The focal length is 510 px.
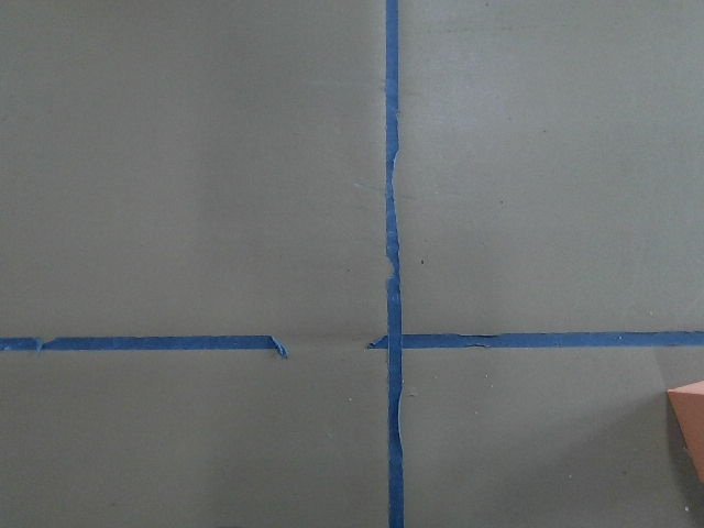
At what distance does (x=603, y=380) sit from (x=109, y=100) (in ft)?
1.43

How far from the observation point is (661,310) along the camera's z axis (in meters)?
0.35

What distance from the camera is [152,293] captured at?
15.18 inches

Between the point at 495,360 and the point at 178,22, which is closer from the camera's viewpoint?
the point at 495,360

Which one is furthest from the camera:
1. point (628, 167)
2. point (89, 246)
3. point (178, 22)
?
point (178, 22)

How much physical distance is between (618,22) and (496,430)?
1.061ft

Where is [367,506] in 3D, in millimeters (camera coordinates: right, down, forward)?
(10, 166, 346)

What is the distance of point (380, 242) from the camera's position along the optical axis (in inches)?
14.87

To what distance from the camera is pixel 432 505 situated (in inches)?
13.48

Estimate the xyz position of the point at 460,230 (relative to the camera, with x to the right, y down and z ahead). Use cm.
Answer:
(7.9, -2.3, 37.5)

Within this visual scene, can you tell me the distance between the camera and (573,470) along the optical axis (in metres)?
0.34

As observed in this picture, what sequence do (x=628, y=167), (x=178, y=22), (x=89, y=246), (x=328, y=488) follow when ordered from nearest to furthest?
(x=328, y=488)
(x=628, y=167)
(x=89, y=246)
(x=178, y=22)

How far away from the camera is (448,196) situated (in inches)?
14.96

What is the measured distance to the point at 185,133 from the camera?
407 millimetres

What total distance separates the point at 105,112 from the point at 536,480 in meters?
0.43

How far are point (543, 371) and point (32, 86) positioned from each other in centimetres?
46.6

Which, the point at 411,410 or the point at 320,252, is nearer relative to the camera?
the point at 411,410

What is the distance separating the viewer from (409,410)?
13.96 inches

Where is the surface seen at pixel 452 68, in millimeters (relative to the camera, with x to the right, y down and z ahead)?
(78, -152, 398)

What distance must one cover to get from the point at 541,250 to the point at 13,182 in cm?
41.8

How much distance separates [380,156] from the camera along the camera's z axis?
1.279 ft

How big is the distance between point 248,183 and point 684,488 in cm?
37.1

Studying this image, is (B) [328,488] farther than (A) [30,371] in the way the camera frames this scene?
No
